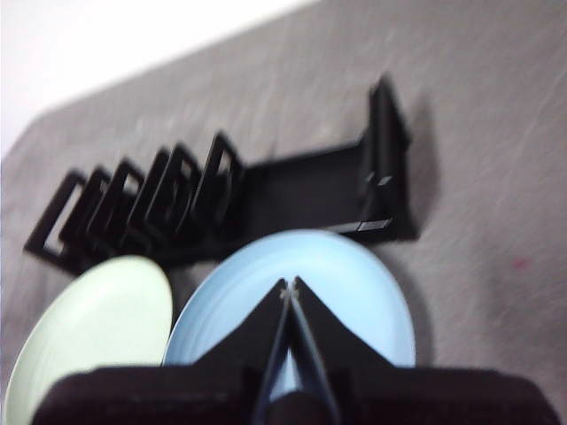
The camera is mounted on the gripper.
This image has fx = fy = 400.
> To get the green plate near <109, 319> centred in the shot as soon as possible, should the camera turn left or right?
left
> Which side border of the image, left or right, has more space between it and the green plate near <109, 319>?
right
